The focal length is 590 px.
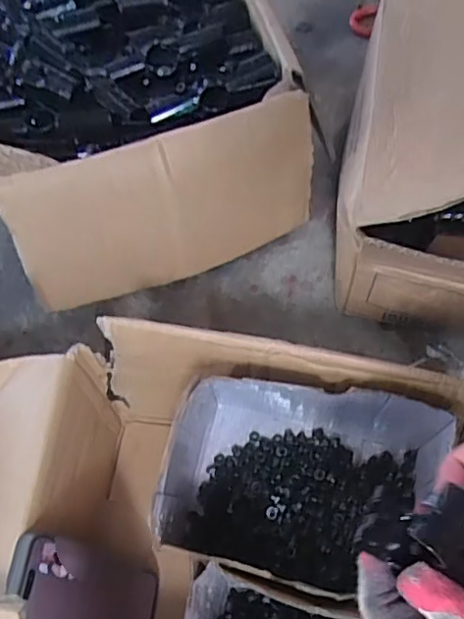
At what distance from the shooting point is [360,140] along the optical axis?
60.3 cm

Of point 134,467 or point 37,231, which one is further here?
point 37,231

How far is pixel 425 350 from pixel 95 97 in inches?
16.09

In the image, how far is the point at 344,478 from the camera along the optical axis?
48.9 centimetres

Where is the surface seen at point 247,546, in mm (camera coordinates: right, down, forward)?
(12, 195, 452)

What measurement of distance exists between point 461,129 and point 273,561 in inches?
16.06

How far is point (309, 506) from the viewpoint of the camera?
470mm

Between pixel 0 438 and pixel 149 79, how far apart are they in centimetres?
41.4

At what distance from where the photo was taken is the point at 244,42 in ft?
2.396

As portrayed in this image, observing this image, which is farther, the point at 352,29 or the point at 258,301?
the point at 352,29

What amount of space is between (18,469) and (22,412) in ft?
0.145

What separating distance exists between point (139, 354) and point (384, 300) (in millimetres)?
236

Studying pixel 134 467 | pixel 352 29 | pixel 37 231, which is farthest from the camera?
pixel 352 29

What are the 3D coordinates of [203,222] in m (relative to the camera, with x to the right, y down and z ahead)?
(-0.026, -0.077, 0.641)

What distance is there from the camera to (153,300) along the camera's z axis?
26.13 inches

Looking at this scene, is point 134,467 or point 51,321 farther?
point 51,321

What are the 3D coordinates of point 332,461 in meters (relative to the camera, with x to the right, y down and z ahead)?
(0.089, 0.136, 0.503)

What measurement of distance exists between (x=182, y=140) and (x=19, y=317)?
9.70 inches

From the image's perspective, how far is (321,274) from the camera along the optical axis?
66.9 cm

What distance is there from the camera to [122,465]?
0.537m

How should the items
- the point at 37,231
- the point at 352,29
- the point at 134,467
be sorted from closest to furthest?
the point at 134,467 → the point at 37,231 → the point at 352,29

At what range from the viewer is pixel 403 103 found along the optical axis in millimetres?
594

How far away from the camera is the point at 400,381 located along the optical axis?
452 mm
